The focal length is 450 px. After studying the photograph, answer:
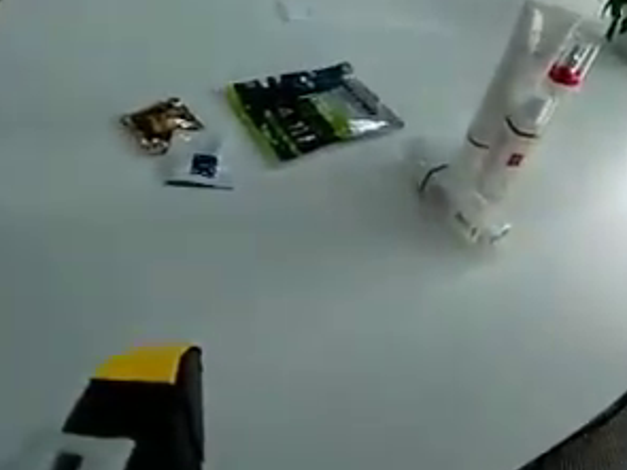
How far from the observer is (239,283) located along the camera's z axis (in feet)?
1.03

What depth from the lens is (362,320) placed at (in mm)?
312

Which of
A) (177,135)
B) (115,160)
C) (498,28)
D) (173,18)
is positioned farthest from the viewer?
(498,28)

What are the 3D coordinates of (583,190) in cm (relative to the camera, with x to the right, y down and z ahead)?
(30.7, -4.5, 44.7)

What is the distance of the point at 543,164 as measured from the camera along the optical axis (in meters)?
0.47

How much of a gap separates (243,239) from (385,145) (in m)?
0.18

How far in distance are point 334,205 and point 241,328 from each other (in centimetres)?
13.7

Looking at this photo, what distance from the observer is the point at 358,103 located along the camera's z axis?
465 millimetres

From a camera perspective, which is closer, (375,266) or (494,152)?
(375,266)

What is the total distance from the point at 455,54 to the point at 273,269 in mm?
463

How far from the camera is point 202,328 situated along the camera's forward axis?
289mm

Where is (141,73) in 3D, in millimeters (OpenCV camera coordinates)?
(-194, -156, 436)

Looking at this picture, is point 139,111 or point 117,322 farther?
point 139,111

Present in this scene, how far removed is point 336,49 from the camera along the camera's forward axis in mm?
536

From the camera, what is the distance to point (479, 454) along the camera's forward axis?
0.26 meters

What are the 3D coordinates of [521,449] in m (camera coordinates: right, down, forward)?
(0.126, 0.153, 0.258)

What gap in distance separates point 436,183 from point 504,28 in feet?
1.78

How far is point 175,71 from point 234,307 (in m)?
0.28

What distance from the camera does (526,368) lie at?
29.9 centimetres

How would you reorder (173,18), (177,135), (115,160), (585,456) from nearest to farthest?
(585,456)
(115,160)
(177,135)
(173,18)

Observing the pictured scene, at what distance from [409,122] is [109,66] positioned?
1.123 ft

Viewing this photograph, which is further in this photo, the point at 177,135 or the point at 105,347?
the point at 177,135

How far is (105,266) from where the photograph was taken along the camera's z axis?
30.0 cm
